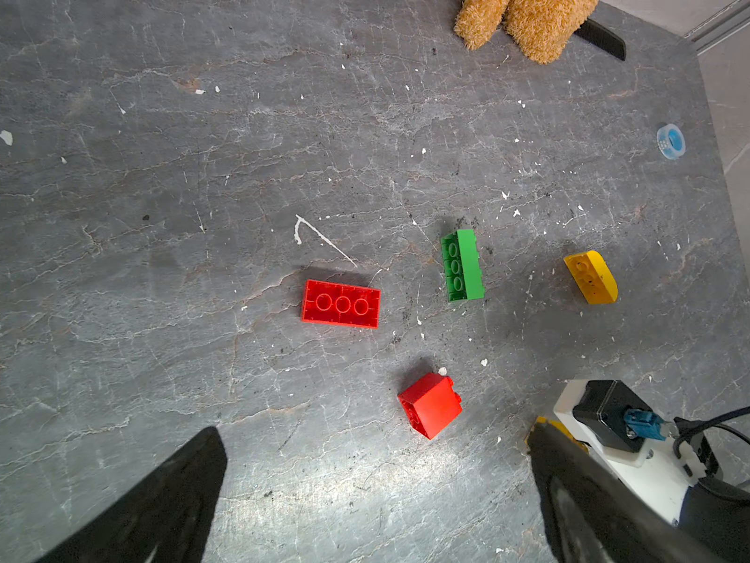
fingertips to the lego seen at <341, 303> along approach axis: 0.164 m.
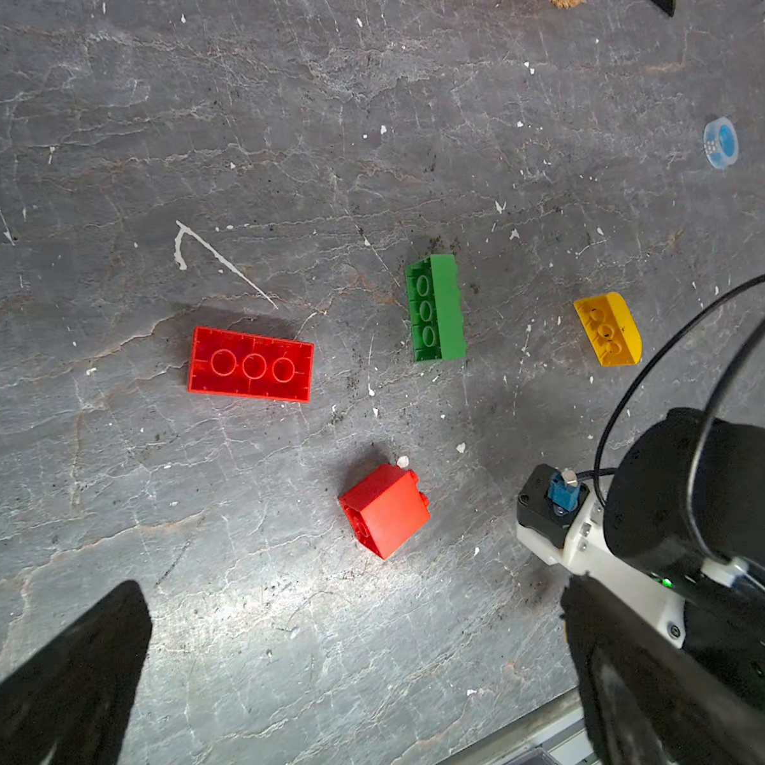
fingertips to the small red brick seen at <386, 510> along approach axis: 0.123 m.
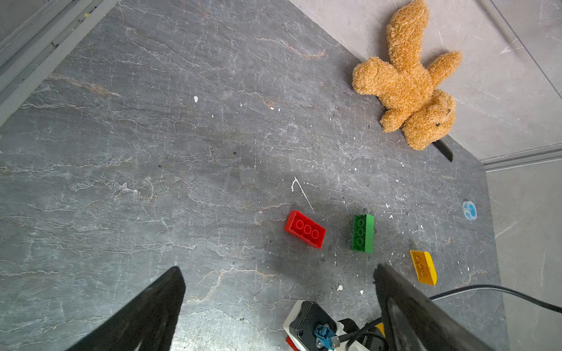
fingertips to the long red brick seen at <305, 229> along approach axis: 0.174 m.
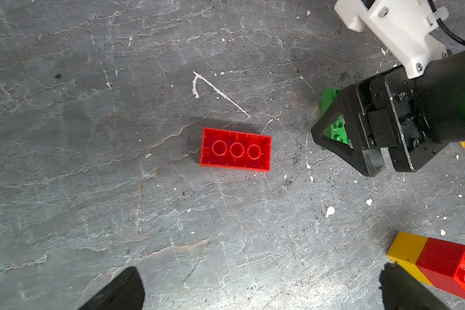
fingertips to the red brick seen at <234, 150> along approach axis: 0.142 m.
